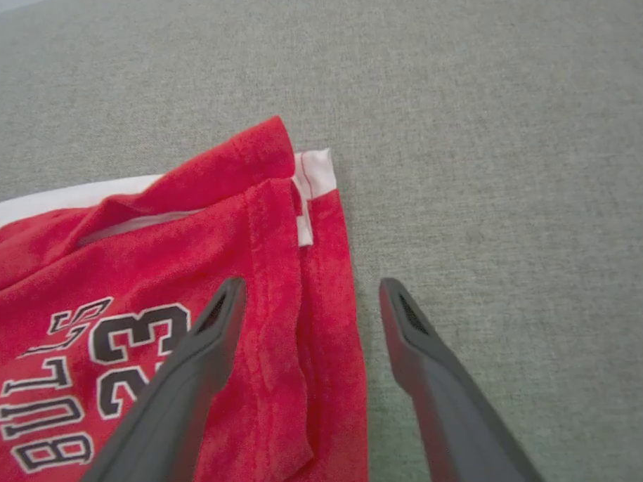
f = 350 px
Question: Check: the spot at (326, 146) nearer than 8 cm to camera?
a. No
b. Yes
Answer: a. No

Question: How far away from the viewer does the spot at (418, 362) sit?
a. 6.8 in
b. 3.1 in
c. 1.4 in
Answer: b. 3.1 in

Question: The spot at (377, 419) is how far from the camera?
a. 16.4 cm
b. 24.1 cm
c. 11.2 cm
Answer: c. 11.2 cm

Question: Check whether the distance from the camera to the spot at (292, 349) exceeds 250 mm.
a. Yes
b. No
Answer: b. No

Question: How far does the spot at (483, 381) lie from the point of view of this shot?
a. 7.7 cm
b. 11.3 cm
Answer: b. 11.3 cm

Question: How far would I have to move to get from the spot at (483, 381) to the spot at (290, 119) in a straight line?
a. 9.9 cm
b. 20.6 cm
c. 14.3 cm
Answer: c. 14.3 cm

